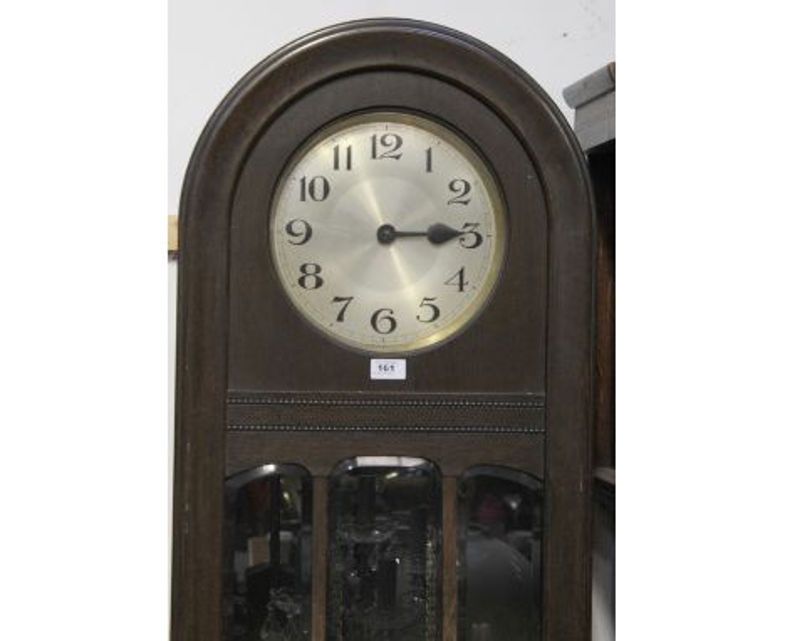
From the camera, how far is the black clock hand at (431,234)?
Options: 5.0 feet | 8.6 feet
5.0 feet
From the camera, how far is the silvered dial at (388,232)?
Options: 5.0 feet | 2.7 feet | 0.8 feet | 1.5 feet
5.0 feet
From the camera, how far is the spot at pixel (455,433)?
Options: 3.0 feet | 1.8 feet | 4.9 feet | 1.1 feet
4.9 feet
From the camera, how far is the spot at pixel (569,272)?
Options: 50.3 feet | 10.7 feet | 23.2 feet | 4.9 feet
4.9 feet
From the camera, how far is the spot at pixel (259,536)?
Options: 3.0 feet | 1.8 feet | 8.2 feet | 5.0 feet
5.0 feet
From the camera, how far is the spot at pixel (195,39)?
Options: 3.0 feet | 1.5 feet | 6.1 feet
6.1 feet
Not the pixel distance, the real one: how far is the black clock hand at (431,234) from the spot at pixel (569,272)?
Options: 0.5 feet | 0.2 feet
0.5 feet
